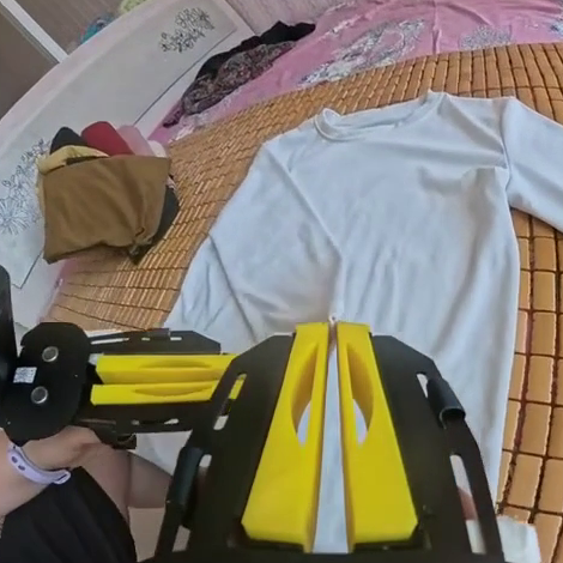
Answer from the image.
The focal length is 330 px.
The spot at column 98, row 85 and the spot at column 425, row 119: which is further from the camera? Answer in a sentence.
Checking the spot at column 98, row 85 against the spot at column 425, row 119, the farther from the camera turns out to be the spot at column 98, row 85.
Given the spot at column 460, row 309 and the spot at column 433, row 489, return the one farther from the camera. Answer in a sentence.
Comparing how far the spot at column 460, row 309 and the spot at column 433, row 489 are from the camera, the farther is the spot at column 460, row 309.
am i right that the spot at column 278, row 199 is further from camera than the spot at column 168, row 236
(yes/no)
No
The spot at column 271, row 477 — depth? Answer in a sentence.
The camera is separated from the spot at column 271, row 477 by 0.063 m.
